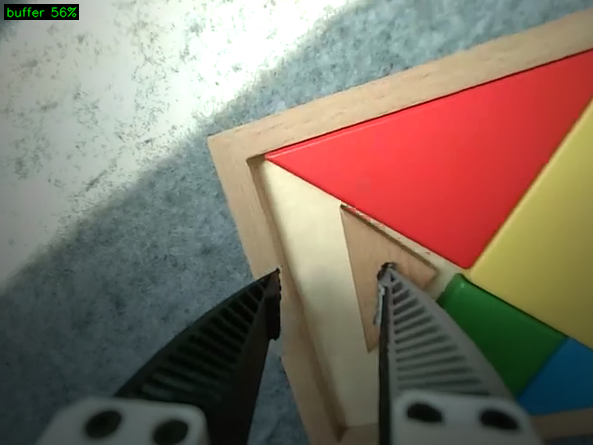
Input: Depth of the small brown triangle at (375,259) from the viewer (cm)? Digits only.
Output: 12.4
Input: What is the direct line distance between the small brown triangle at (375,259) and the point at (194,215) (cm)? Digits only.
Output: 5.6
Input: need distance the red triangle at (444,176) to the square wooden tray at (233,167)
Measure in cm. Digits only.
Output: 5.8
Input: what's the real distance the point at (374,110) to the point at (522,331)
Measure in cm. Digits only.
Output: 7.4
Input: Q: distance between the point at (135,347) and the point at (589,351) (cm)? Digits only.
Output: 14.0
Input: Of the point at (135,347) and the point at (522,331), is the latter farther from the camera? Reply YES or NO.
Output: NO.
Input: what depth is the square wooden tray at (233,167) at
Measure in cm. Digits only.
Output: 12.0
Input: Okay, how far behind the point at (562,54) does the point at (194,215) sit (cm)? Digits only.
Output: 2.9
